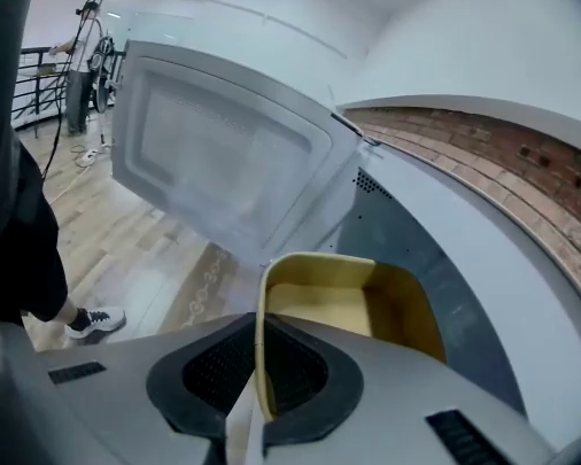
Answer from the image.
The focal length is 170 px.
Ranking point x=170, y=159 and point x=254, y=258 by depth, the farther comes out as point x=254, y=258.
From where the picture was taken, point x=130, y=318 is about 58 cm away.
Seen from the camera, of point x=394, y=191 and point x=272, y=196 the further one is point x=272, y=196.
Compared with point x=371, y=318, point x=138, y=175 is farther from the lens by 5 cm.
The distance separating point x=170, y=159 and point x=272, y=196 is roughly 16 cm.
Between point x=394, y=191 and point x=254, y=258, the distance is 23 cm.
